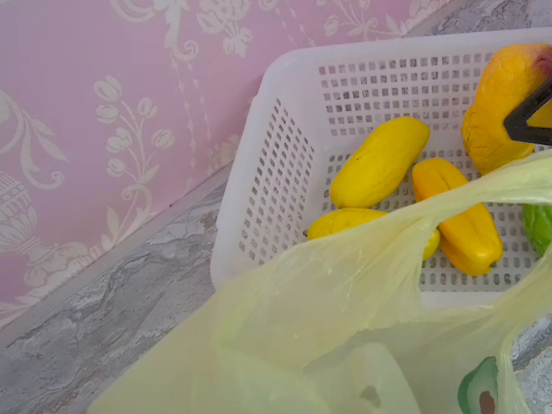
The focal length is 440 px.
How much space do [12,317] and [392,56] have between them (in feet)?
1.576

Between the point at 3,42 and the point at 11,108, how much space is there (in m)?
0.052

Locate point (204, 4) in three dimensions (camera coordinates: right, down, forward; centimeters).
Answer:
(-6.2, -18.2, 46.0)

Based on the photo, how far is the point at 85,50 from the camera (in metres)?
0.434

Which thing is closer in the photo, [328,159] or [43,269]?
[328,159]

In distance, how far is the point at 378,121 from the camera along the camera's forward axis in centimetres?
46.6

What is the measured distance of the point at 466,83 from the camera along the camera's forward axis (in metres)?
0.418

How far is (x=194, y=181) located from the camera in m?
0.572

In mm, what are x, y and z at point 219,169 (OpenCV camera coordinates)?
(-61, -42, 577)

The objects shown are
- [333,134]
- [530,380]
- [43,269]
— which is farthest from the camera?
[43,269]

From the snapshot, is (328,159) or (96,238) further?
(96,238)

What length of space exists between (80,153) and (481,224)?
1.267 ft

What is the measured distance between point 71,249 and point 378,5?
452mm

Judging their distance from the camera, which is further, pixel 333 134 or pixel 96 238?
pixel 96 238

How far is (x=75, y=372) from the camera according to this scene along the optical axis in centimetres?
47.0

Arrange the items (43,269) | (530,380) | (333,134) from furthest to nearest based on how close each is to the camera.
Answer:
1. (43,269)
2. (333,134)
3. (530,380)

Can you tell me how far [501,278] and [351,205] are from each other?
0.504 ft

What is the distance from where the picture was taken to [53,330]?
0.507 metres

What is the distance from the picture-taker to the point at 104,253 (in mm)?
560

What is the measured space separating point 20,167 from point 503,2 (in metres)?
0.598

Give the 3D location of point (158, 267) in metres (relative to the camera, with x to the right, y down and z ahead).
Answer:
(-0.117, 0.061, 0.508)

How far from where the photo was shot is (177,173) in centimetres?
55.4

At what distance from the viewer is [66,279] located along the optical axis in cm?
55.4
